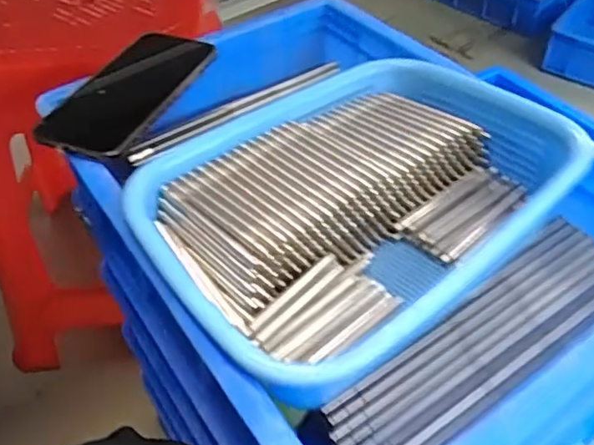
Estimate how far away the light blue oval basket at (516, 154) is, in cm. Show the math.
Opposite edges: (218, 345), (549, 109)
Real size ≈ 28.6 cm
Size in pixels = sqrt((549 - 218)^2 + (345 - 109)^2) = 407 px
Focal length ≈ 600 px
Distance from the camera = focal length * real size / size in pixels = 600 * 28.6 / 407 = 42.2 cm
